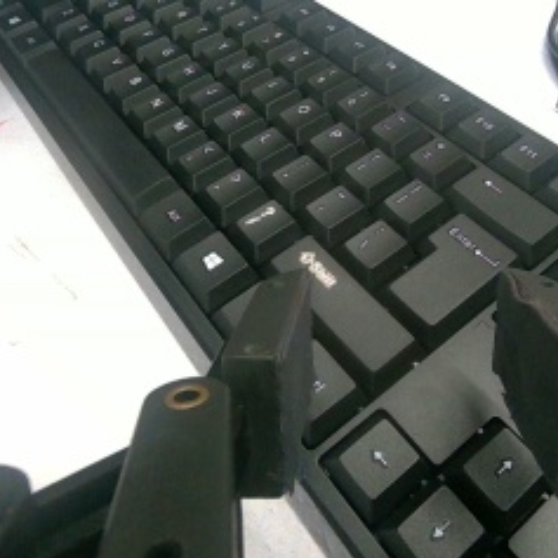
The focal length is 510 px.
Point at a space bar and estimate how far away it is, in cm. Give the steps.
Pixel: (137, 177)
Edges: (81, 143), (115, 115)
Size in the image = sqrt((115 - 81)^2 + (143 - 115)^2) = 44 px
Actual size: about 1.6 cm
Distance = focal length * actual size / size in the image = 510 * 1.6 / 44 = 18.5 cm
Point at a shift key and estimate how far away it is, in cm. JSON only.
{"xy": [366, 337], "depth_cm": 12.9}
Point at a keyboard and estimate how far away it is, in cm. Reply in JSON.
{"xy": [279, 151], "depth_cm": 16.9}
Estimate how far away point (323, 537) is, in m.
0.115
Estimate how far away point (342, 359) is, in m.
0.129
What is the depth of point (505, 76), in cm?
22.5
